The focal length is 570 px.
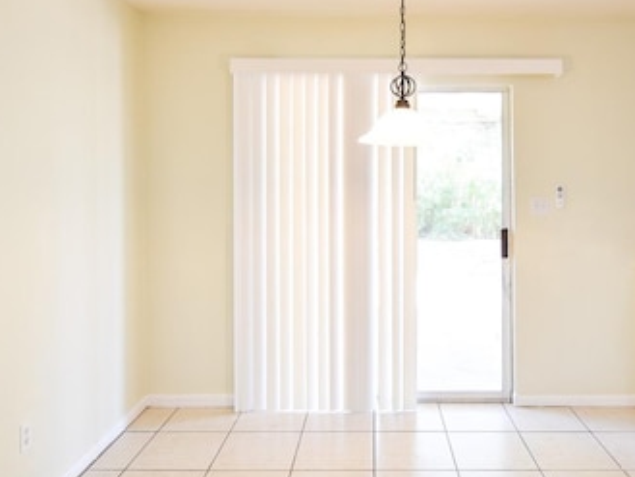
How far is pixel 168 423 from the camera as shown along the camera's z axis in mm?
3637

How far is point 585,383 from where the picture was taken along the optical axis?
11.9 feet

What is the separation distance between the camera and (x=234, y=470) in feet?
9.94

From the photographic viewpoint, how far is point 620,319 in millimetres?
3570

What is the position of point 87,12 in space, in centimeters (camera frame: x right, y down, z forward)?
(-117, -117, 298)

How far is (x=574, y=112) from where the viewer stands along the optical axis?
3.48 m

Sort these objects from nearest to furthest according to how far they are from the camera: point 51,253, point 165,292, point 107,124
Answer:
point 51,253 < point 107,124 < point 165,292

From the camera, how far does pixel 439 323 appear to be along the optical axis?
3761 millimetres

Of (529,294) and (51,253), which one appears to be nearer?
(51,253)

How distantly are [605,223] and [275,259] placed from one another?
2.13 meters

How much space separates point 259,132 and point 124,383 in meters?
1.69

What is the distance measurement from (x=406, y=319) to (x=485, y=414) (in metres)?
0.76

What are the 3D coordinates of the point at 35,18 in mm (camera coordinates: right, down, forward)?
(-1214, -967, 2548)

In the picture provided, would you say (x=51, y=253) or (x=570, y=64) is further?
(x=570, y=64)

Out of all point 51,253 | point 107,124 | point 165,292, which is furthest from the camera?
point 165,292

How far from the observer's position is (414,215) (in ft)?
11.6

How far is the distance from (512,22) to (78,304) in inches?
118

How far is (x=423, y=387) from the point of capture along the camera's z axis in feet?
12.5

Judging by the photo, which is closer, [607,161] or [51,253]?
[51,253]

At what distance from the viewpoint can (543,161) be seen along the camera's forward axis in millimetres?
3522

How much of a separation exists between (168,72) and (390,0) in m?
1.48

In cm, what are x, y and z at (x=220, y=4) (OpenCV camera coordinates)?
(-57, -141, 340)

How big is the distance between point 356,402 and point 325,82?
2020 millimetres
